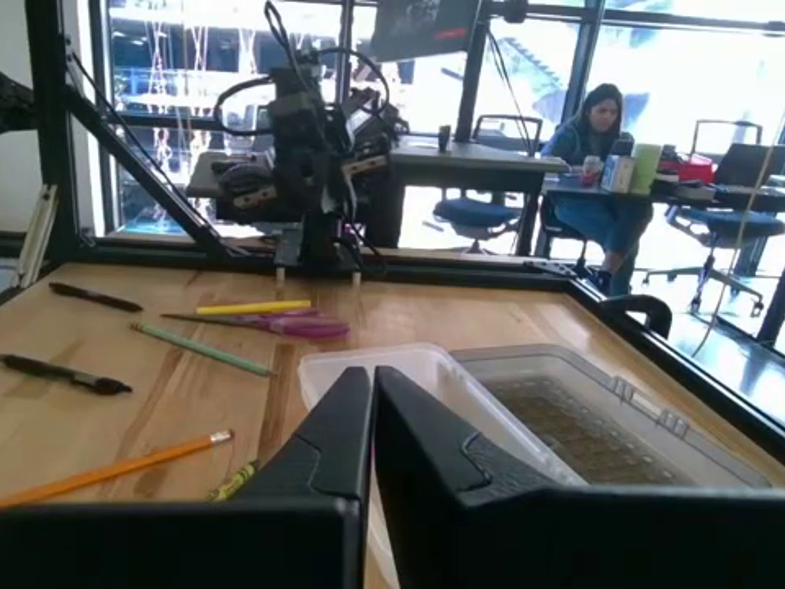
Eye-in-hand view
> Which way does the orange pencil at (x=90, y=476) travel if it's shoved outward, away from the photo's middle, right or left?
Left.
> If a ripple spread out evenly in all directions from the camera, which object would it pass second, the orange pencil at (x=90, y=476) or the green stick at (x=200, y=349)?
The green stick.
